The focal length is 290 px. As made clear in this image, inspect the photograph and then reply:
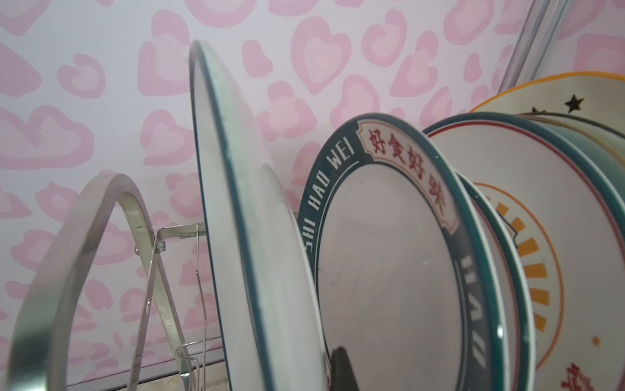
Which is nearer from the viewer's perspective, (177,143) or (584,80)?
(584,80)

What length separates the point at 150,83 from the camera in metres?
0.30

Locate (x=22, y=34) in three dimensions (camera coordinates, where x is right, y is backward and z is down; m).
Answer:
(-0.256, -0.259, -0.133)

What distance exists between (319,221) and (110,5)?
26.5cm

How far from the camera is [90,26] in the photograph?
0.27 m

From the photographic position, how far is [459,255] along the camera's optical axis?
10.6 centimetres

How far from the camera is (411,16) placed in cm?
35.0

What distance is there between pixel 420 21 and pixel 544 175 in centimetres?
27.9

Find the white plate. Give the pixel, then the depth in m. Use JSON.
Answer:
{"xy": [239, 233], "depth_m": 0.071}

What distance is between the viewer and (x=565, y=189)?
13.9cm

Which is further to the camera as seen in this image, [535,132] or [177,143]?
[177,143]

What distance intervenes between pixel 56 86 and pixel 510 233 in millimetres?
402

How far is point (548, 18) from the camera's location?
0.37 metres

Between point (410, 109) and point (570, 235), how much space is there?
0.30 meters

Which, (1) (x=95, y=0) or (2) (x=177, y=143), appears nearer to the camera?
(1) (x=95, y=0)

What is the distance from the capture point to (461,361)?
0.353 ft

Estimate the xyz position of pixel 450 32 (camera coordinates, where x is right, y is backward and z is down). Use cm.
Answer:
(17.7, -37.2, -19.4)

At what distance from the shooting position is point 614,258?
11.8 centimetres
